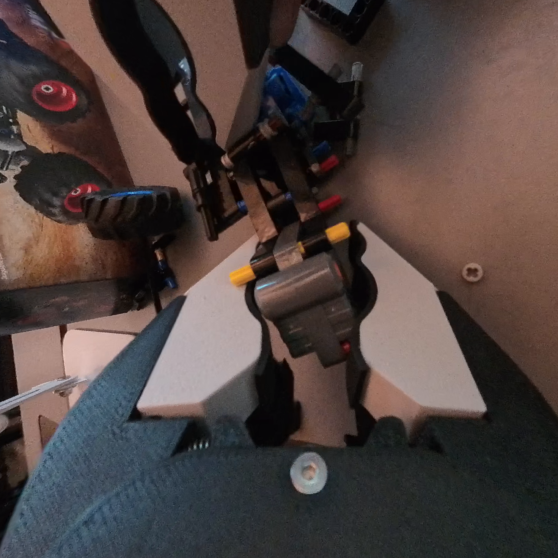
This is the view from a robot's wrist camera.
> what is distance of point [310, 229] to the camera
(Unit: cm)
11.2 cm
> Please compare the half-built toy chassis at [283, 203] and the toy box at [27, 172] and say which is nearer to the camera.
the half-built toy chassis
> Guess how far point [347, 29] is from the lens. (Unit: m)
0.130 m
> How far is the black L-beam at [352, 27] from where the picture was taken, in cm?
12.8 cm
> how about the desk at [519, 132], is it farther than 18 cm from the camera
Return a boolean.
false
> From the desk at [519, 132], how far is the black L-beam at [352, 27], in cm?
8.7 cm
